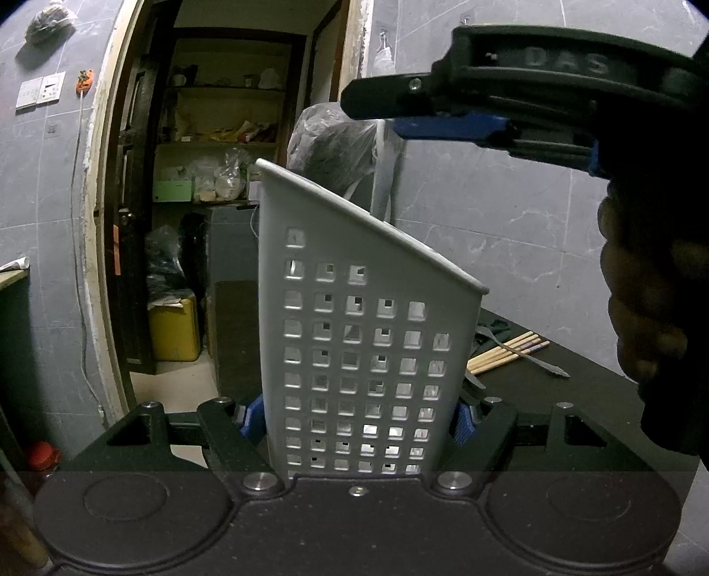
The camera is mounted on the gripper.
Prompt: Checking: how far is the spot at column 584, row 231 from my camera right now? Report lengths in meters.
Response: 0.409

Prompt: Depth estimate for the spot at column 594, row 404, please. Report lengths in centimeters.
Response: 28.6

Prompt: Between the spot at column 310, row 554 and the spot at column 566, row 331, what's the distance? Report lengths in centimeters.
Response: 53.1

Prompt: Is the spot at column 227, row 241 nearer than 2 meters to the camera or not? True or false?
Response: true

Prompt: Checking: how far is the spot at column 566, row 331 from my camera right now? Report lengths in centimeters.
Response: 45.2

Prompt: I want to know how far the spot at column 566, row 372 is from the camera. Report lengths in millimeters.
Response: 364

